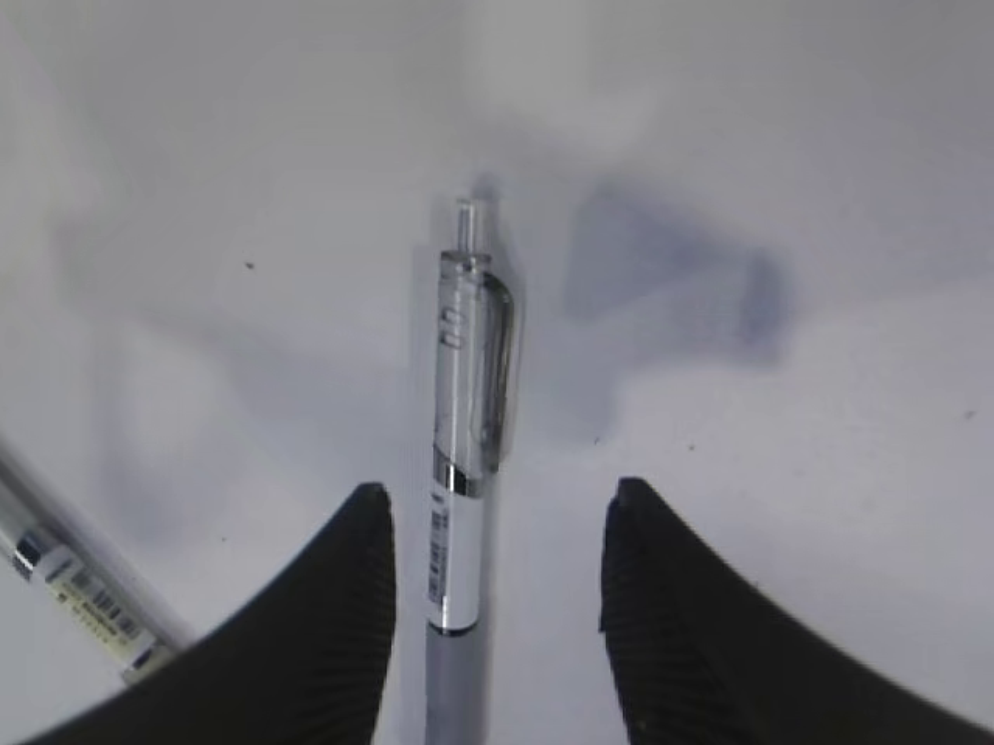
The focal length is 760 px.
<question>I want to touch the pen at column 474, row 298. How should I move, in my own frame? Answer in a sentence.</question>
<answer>Relative to the gripper's fingertips, the pen at column 474, row 298 is positioned 0.3 centimeters to the left, 1.6 centimeters up and 4.8 centimeters forward.</answer>
